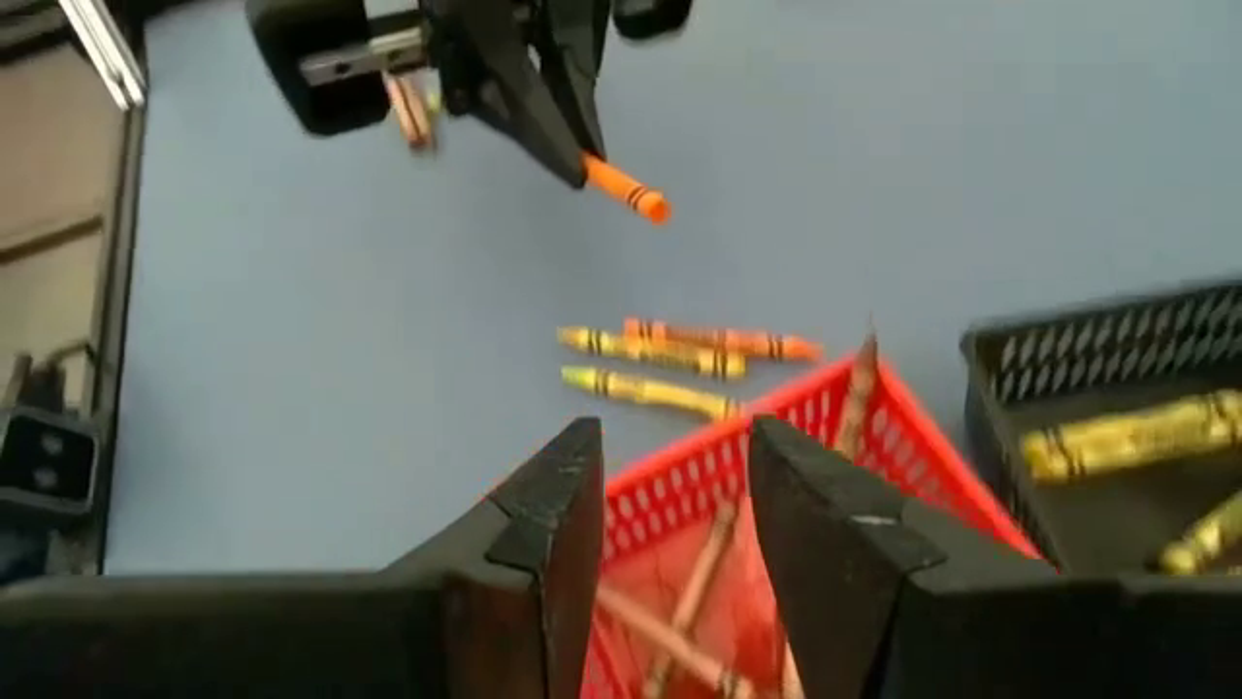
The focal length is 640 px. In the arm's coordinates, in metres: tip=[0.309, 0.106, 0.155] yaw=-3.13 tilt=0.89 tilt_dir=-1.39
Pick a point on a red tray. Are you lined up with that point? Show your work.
Red tray: pixel (744, 606)
Where the gripper would land if it went straight down: (727, 593)
Offset right in the image ≈ 0.006 m
Offset up in the image ≈ -0.005 m
Image right, in the arm's axes = (cos(yaw), sin(yaw)) = (cos(-3.13), sin(-3.13)) = (-1.000, -0.012)
Image up, in the arm's axes = (-sin(yaw), cos(yaw)) = (0.012, -1.000)
Move = offset right × image right + offset up × image up = 0.006 × (-1.000, -0.012) + (-0.005) × (0.012, -1.000) = (-0.006, 0.005) m
New position = tip + move = (0.309, 0.106) + (-0.006, 0.005) = (0.303, 0.111) m
Length of the move = √((-0.006)² + 0.005²) = 0.008 m
Lined up (within 0.02 m)? 0.008 < 0.02, so yes
